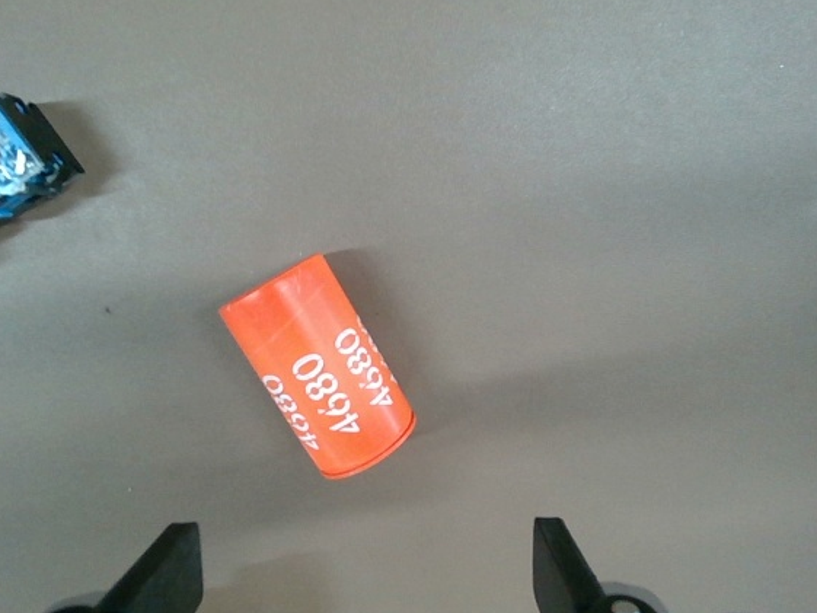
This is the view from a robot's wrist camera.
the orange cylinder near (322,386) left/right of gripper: left
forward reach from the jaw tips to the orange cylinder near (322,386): 2.0 inches
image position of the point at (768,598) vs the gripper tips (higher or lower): lower
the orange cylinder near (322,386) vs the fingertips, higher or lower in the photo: higher
